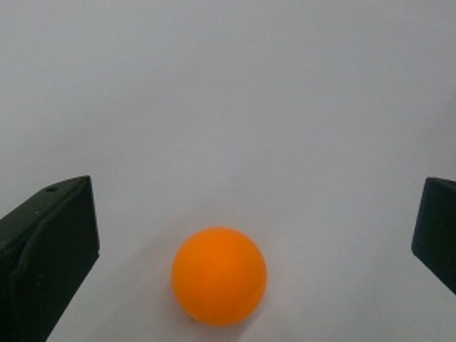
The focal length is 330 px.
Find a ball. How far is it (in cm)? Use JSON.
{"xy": [220, 275], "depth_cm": 12.7}
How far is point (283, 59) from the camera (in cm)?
24.6
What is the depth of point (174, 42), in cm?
23.8
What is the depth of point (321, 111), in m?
0.227
